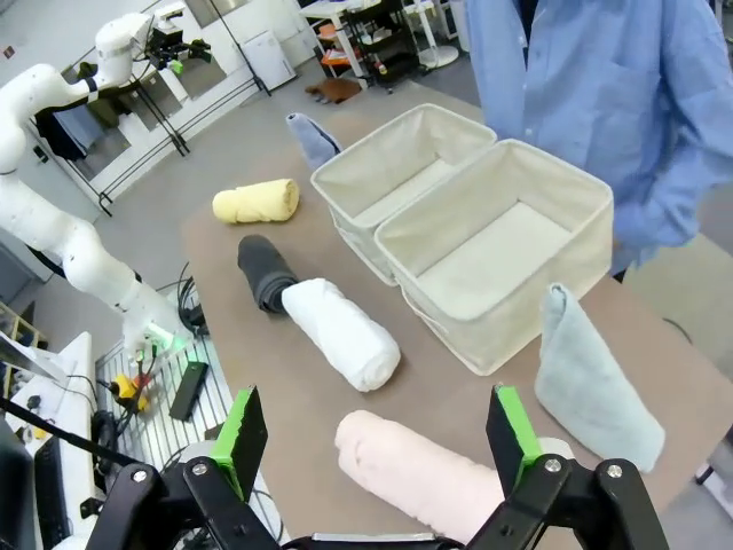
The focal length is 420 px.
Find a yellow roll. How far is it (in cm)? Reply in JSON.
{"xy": [257, 201], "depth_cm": 89.9}
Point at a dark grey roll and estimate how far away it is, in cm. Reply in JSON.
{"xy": [266, 270], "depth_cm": 71.8}
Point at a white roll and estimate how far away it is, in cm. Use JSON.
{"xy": [340, 334], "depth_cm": 57.8}
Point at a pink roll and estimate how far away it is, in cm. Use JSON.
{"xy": [415, 473], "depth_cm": 43.1}
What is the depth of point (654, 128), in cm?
48.2
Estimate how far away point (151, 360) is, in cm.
98.5
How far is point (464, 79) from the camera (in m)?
2.753
